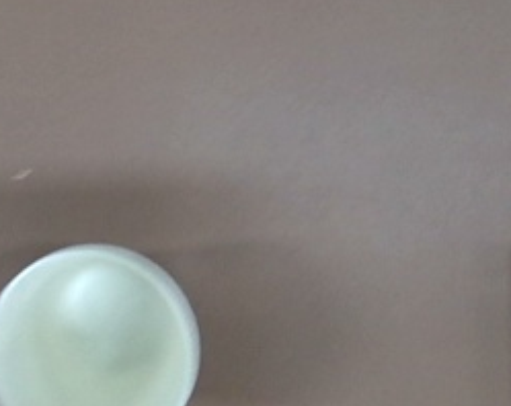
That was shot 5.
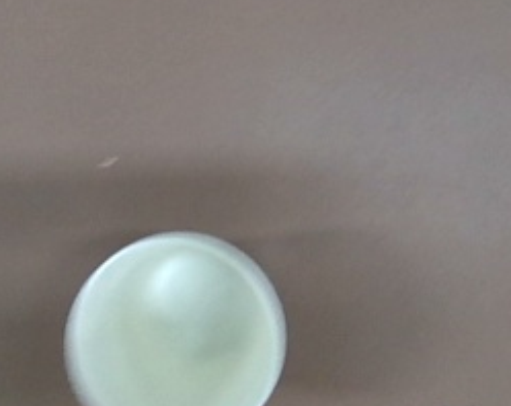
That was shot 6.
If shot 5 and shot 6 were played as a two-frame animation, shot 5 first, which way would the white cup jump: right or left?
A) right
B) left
A
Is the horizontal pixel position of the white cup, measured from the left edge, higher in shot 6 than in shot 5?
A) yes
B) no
A
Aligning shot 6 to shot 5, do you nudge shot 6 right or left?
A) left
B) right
A
